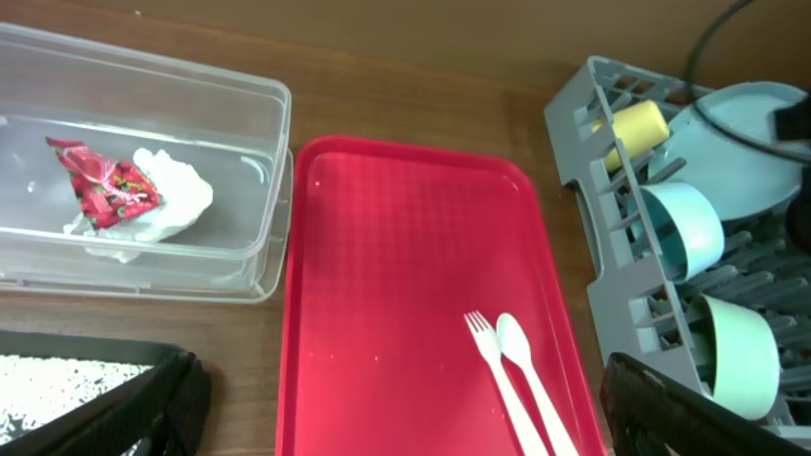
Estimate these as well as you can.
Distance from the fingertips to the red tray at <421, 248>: 14.1 inches.
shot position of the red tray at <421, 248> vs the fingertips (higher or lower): Higher.
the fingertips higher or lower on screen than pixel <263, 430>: Higher.
